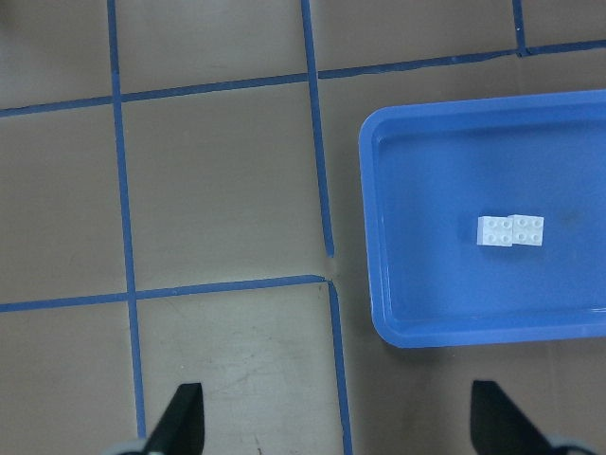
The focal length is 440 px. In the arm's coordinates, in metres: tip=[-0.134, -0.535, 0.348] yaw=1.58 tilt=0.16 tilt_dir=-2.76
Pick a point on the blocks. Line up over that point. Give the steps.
Blocks: at (511, 230)
Going straight down, the gripper lands at: (334, 291)
Gap right in the image ≈ 0.198 m
Gap up in the image ≈ 0.068 m
Image right, in the arm's axes = (cos(yaw), sin(yaw)) = (cos(1.58), sin(1.58)) = (-0.009, 1.000)
Image up, in the arm's axes = (-sin(yaw), cos(yaw)) = (-1.000, -0.009)
Move = gap right · image right + gap up · image up = 0.198 · (-0.009, 1.000) + 0.068 · (-1.000, -0.009) = (-0.070, 0.197) m
New position = tip + move = (-0.134, -0.535) + (-0.070, 0.197) = (-0.204, -0.338) m
Length of the move = √((-0.070)² + 0.197²) = 0.209 m
Lined up already (within 0.02 m)? 0.209 ≥ 0.02, so no
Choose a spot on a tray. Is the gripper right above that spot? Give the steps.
Tray: at (426, 303)
Going straight down, the gripper lands at: (334, 291)
Gap right in the image ≈ 0.107 m
Gap up in the image ≈ -0.015 m
Image right, in the arm's axes = (cos(yaw), sin(yaw)) = (cos(1.58), sin(1.58)) = (-0.009, 1.000)
Image up, in the arm's axes = (-sin(yaw), cos(yaw)) = (-1.000, -0.009)
Move = gap right · image right + gap up · image up = 0.107 · (-0.009, 1.000) + (-0.015) · (-1.000, -0.009) = (0.014, 0.107) m
New position = tip + move = (-0.134, -0.535) + (0.014, 0.107) = (-0.120, -0.428) m
Length of the move = √(0.014² + 0.107²) = 0.108 m
Lined up (within 0.02 m)? 0.108 ≥ 0.02, so no
